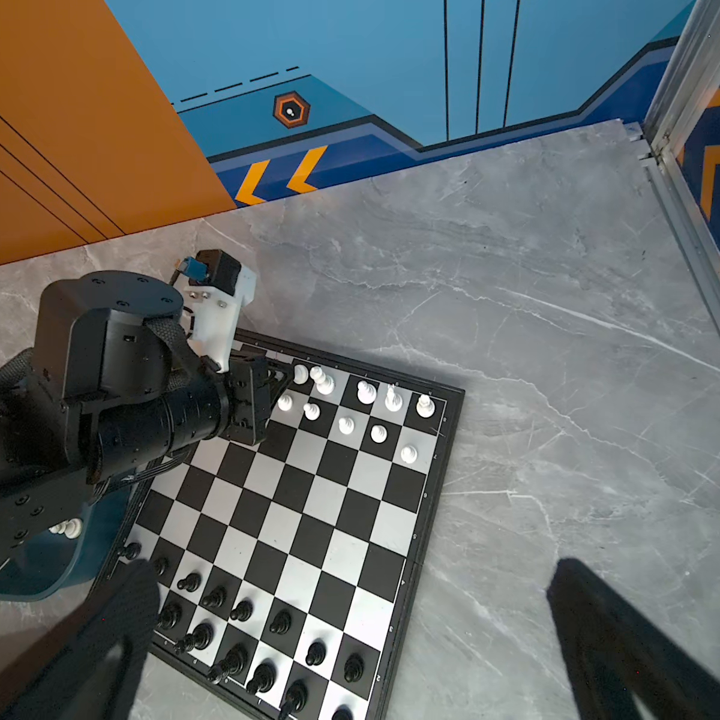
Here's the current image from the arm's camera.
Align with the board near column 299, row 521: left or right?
left
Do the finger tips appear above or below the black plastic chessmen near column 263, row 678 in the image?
above
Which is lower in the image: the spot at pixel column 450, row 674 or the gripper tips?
the spot at pixel column 450, row 674
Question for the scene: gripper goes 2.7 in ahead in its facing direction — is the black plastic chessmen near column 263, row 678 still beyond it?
yes
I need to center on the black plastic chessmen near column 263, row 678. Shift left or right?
left
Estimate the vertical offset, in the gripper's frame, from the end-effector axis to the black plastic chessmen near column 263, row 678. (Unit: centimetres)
down: 30.3
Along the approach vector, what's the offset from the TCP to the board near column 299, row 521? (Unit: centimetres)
22.4
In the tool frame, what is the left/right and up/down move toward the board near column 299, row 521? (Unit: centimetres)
left: 4.8; down: 23.5
